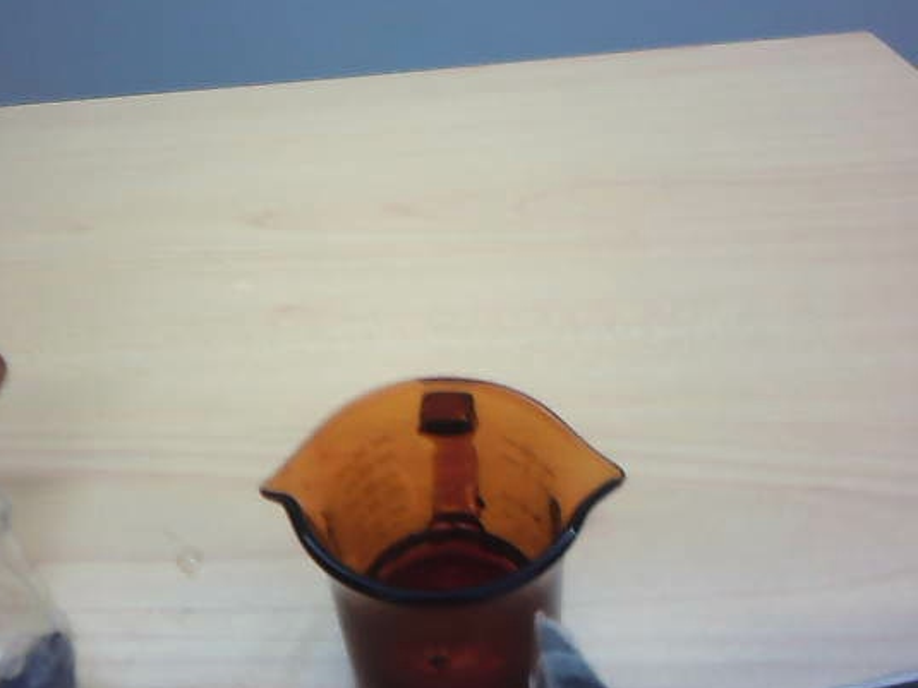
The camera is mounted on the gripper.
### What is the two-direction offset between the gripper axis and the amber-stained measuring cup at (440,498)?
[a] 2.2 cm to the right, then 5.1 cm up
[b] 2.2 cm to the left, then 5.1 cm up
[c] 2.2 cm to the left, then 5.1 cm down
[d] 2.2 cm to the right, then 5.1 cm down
d

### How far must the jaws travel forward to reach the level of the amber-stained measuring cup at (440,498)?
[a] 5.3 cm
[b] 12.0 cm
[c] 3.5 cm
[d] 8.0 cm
d

